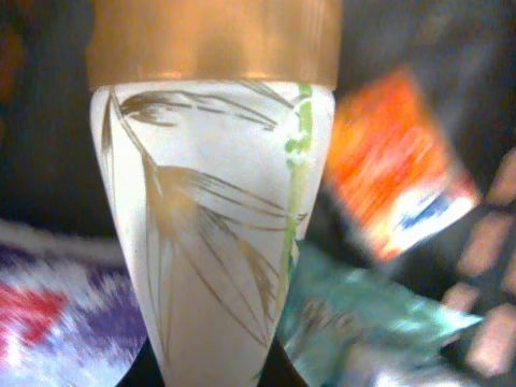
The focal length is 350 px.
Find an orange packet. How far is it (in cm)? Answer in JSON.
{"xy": [398, 177], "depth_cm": 15.4}
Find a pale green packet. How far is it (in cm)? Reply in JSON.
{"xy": [349, 307], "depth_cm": 16.2}
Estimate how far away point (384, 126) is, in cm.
15.3
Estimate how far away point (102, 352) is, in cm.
12.6
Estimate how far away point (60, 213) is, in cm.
17.2
